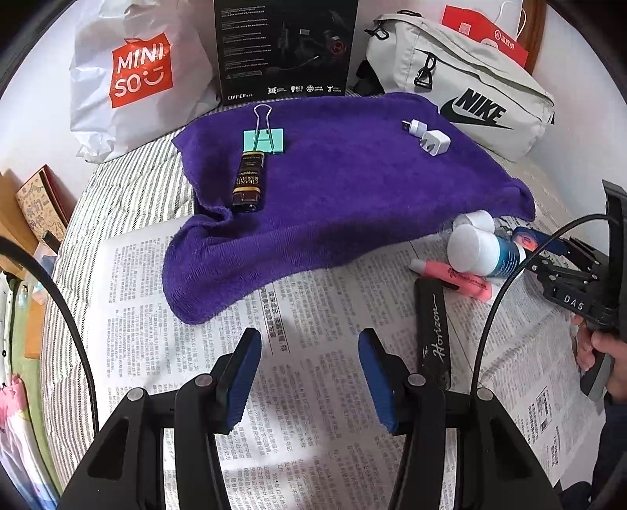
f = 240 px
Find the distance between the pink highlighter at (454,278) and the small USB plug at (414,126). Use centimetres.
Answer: approx 22.4cm
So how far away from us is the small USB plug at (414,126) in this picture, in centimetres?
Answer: Roughly 25.4cm.
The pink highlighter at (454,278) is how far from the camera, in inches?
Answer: It's roughly 6.1in from the lens.
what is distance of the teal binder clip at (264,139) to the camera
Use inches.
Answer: About 8.5in.
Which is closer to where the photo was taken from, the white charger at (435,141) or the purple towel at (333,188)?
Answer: the purple towel
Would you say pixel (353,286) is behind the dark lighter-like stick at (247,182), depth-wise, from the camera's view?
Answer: Nope.
